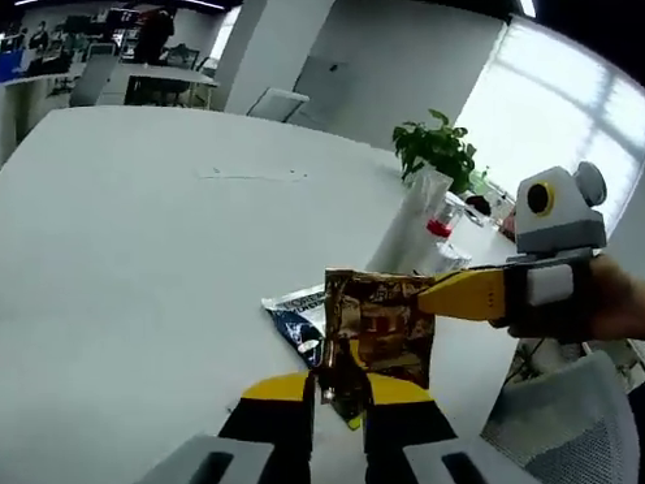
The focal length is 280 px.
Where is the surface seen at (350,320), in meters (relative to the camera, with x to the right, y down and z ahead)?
(0.014, 0.039, 0.131)

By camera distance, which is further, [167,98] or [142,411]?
[167,98]

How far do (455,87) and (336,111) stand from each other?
1.48m

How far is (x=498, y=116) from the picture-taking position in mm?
1958

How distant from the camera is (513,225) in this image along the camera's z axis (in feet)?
3.90

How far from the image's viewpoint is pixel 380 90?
8.766 feet

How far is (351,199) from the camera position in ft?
2.13

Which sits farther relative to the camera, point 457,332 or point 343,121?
point 343,121

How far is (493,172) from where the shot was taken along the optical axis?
2.09m

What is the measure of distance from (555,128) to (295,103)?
86.29 inches

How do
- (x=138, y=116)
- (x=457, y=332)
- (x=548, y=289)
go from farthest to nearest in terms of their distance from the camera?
(x=138, y=116) > (x=457, y=332) > (x=548, y=289)

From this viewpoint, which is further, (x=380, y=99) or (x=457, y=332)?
(x=380, y=99)

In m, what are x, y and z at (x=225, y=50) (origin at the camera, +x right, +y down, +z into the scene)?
(-1.102, -2.141, 2.381)

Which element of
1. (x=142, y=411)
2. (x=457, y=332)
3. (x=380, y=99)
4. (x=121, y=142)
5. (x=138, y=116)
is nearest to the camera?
(x=142, y=411)

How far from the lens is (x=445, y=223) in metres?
0.32

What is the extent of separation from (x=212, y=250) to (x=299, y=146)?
669mm

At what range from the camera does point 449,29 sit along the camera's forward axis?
2017 mm

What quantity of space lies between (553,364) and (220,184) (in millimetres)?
1807

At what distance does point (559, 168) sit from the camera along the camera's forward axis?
0.475 ft

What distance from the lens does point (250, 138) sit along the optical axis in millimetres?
779

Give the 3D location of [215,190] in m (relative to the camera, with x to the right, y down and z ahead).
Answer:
(-0.186, -0.090, 0.447)

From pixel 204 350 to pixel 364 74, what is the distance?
331.9 centimetres

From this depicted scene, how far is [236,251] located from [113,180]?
0.27 m
